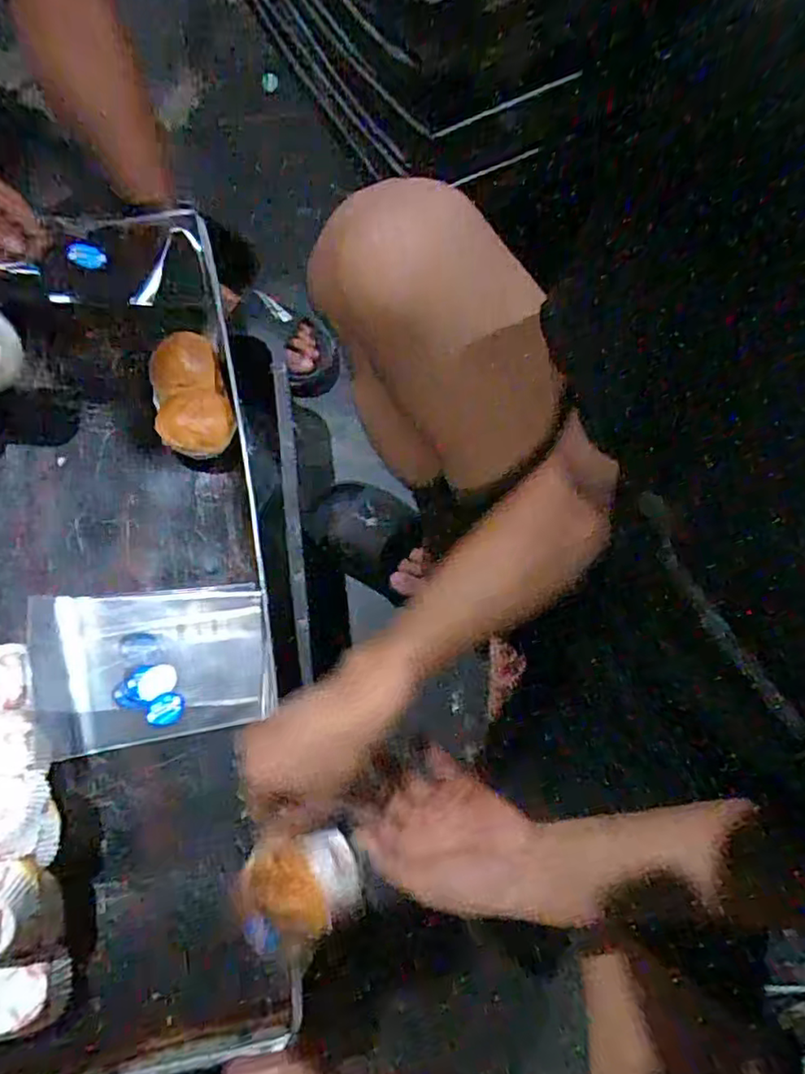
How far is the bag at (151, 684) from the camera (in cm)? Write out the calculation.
Endpoints: (30, 675), (271, 675)
Real size ≈ 24.0 cm
Apparent size = 271 - 30 = 241 px
Focal length ≈ 630 px
Depth = focal length · real size / apparent size = 630 · 24.0 / 241 = 62.7 cm
